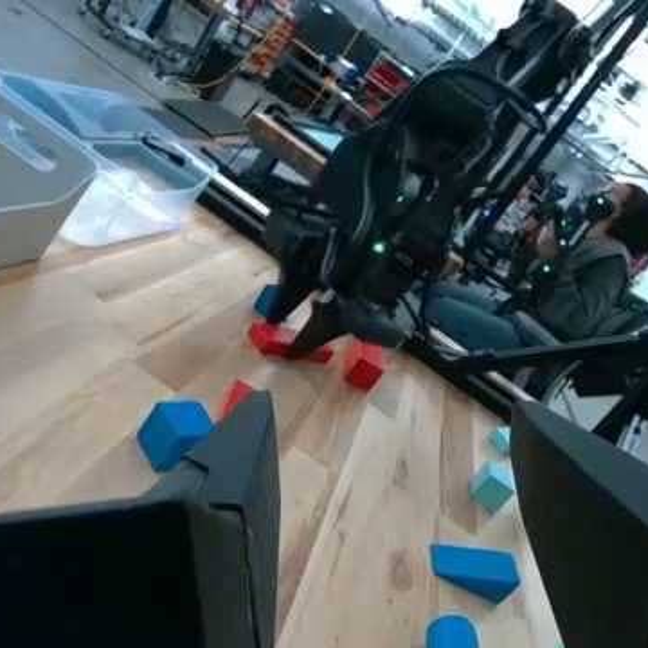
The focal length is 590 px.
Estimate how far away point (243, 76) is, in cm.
443.2
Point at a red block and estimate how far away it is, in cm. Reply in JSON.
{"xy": [359, 369], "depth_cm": 59.3}
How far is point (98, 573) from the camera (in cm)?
4.0
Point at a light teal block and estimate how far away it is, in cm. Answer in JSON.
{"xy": [492, 486], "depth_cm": 54.6}
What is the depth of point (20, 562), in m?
0.039
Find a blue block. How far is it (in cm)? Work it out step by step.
Location: (479, 569)
Edges: (471, 592), (476, 549)
Size in the image = sqrt((476 - 471)^2 + (592 - 549)^2) = 43 px
Actual size ≈ 3.1 cm
Distance from the camera = focal length * actual size / size in the image = 590 * 3.1 / 43 = 42.5 cm
